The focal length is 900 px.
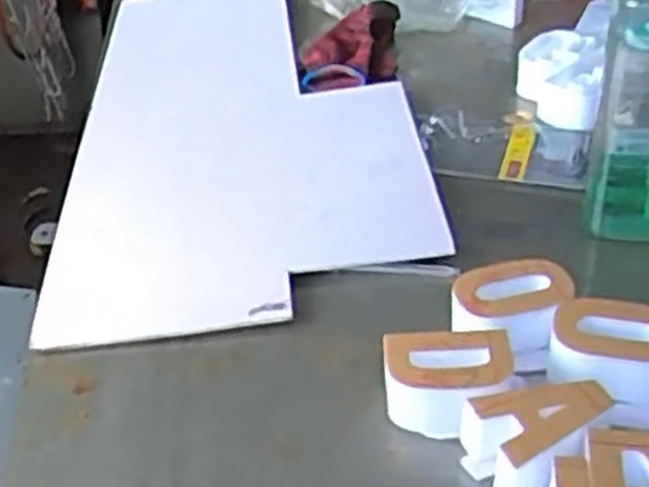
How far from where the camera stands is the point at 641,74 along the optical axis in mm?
677

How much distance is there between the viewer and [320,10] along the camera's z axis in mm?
1178

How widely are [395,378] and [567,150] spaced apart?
14.94 inches

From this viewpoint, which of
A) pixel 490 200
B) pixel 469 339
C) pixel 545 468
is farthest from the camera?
pixel 490 200

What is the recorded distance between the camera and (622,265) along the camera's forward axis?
74.5 centimetres

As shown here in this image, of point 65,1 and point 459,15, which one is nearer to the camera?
point 459,15

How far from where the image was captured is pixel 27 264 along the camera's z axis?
195.2 centimetres

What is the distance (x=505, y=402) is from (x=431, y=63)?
581 millimetres

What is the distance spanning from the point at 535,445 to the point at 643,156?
27.6cm

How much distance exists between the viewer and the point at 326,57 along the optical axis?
101.5 centimetres

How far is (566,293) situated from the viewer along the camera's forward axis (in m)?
0.64

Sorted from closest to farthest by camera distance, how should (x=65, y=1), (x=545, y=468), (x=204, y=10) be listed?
(x=545, y=468) → (x=204, y=10) → (x=65, y=1)

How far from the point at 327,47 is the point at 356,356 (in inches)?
19.34

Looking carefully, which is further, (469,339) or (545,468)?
(469,339)

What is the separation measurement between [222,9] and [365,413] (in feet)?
2.23

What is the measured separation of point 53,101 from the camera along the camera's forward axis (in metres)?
2.19

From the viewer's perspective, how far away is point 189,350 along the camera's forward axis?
67.2 cm

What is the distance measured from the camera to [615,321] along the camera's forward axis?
60.8 centimetres

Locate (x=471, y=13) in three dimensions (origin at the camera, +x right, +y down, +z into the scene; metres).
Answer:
(0.178, -0.278, 1.088)

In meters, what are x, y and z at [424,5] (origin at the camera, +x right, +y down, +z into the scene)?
(0.122, -0.290, 1.096)

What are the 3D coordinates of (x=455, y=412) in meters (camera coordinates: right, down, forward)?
(0.084, 0.108, 0.576)

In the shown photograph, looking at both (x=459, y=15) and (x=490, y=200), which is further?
(x=459, y=15)

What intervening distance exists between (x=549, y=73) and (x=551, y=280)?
353mm
